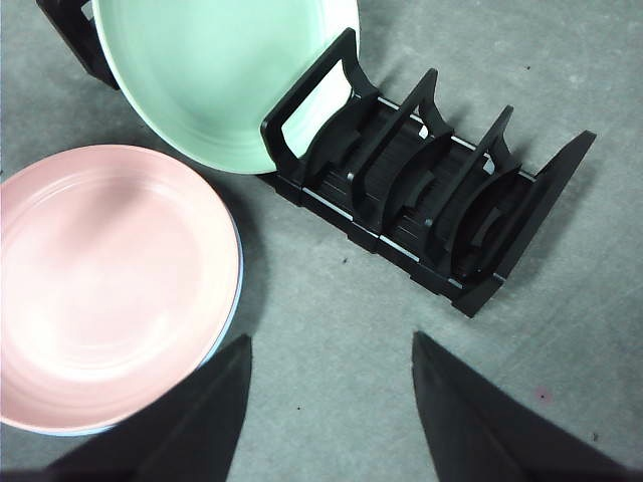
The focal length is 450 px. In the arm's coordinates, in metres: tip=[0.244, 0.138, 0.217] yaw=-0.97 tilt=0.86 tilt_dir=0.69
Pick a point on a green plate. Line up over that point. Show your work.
Green plate: pixel (202, 67)
Spot straight below the gripper: (357, 422)
Error right in the picture ≈ -0.099 m
Error up in the picture ≈ 0.220 m
Picture right, in the arm's axes = (cos(yaw), sin(yaw)) = (cos(-0.97), sin(-0.97)) = (0.565, -0.825)
Picture up, in the arm's axes = (-sin(yaw), cos(yaw)) = (0.825, 0.565)
Move = error right × picture right + error up × picture up = -0.099 × (0.565, -0.825) + 0.220 × (0.825, 0.565) = (0.126, 0.206) m
Target = tip + move = (0.244, 0.138) + (0.126, 0.206) = (0.370, 0.344) m
Distance to move = √(0.126² + 0.206²) = 0.241 m
Lined up to begin with (within 0.02 m)? 0.241 ≥ 0.02, so no
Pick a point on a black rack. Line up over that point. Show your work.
Black rack: pixel (414, 218)
Spot straight below the gripper: (357, 422)
Error right in the picture ≈ 0.046 m
Error up in the picture ≈ 0.140 m
Picture right, in the arm's axes = (cos(yaw), sin(yaw)) = (cos(-0.97), sin(-0.97)) = (0.565, -0.825)
Picture up, in the arm's axes = (-sin(yaw), cos(yaw)) = (0.825, 0.565)
Move = error right × picture right + error up × picture up = 0.046 × (0.565, -0.825) + 0.140 × (0.825, 0.565) = (0.141, 0.041) m
Target = tip + move = (0.244, 0.138) + (0.141, 0.041) = (0.385, 0.179) m
Distance to move = √(0.141² + 0.041²) = 0.147 m
Lined up to begin with (within 0.02 m)? 0.147 ≥ 0.02, so no
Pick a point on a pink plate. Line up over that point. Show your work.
Pink plate: pixel (122, 260)
Spot straight below the gripper: (357, 422)
Error right in the picture ≈ -0.174 m
Error up in the picture ≈ 0.112 m
Picture right, in the arm's axes = (cos(yaw), sin(yaw)) = (cos(-0.97), sin(-0.97)) = (0.565, -0.825)
Picture up, in the arm's axes = (-sin(yaw), cos(yaw)) = (0.825, 0.565)
Move = error right × picture right + error up × picture up = -0.174 × (0.565, -0.825) + 0.112 × (0.825, 0.565) = (-0.006, 0.207) m
Target = tip + move = (0.244, 0.138) + (-0.006, 0.207) = (0.238, 0.345) m
Distance to move = √((-0.006)² + 0.207²) = 0.207 m
Lined up to begin with (within 0.02 m)? 0.207 ≥ 0.02, so no
